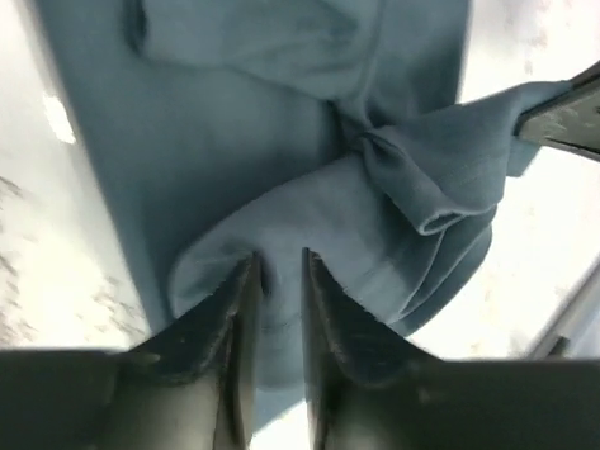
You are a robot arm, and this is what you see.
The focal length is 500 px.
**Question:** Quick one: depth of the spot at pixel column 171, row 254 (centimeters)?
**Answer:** 20.5 centimeters

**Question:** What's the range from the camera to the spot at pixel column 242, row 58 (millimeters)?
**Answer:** 197 millimeters

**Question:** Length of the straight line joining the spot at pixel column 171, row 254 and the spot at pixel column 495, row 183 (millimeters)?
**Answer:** 147 millimeters

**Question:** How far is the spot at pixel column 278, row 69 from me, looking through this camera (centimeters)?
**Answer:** 20.9 centimeters

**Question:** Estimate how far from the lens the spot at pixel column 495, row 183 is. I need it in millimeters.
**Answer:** 228 millimeters

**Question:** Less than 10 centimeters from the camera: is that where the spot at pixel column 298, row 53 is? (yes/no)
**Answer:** No

